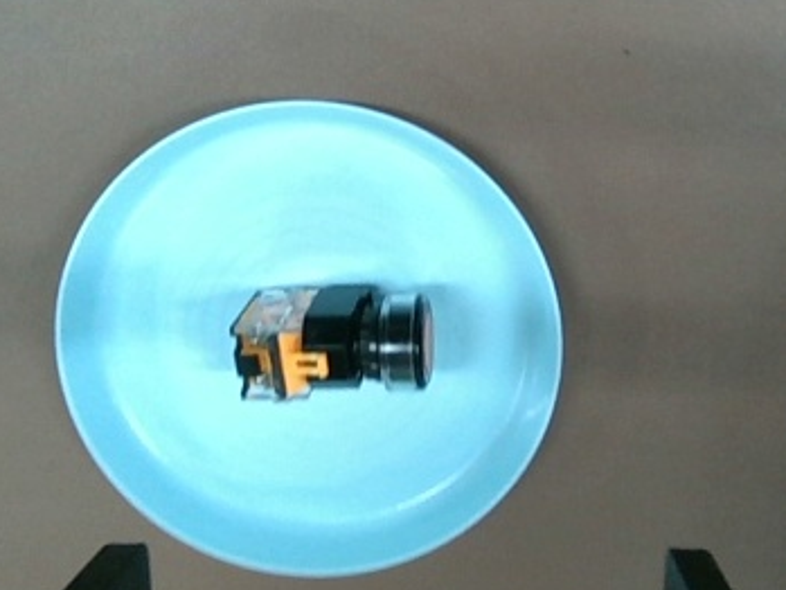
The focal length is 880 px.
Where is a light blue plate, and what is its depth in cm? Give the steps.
Position in the image: (271, 194)
Edges: (57, 338), (561, 338)
Size in the image = 561 - 57 = 504 px
Actual size ≈ 18.5 cm
Distance = focal length × actual size / size in the image = 880 × 18.5 / 504 = 32.3 cm
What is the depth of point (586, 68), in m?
0.32
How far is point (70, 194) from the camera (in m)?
0.32
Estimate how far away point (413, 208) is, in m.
0.32
